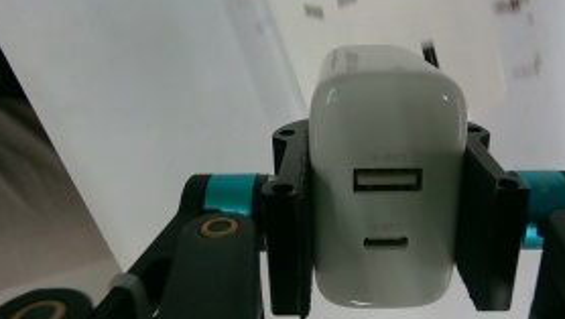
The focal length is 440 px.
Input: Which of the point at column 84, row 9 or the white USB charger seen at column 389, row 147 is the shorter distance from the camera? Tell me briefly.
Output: That would be the white USB charger seen at column 389, row 147.
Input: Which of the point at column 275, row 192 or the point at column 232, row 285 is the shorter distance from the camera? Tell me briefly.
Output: That would be the point at column 232, row 285.
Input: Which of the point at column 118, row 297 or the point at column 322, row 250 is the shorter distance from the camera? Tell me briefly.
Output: That would be the point at column 118, row 297.
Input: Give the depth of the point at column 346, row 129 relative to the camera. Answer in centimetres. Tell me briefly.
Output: Approximately 8.8 centimeters.
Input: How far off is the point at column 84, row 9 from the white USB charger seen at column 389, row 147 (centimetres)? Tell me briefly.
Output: Around 18.5 centimeters.
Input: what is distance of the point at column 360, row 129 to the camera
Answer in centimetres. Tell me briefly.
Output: 8.8 centimeters, roughly.
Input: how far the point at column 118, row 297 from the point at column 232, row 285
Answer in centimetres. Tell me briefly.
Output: It comes to 1.9 centimeters.
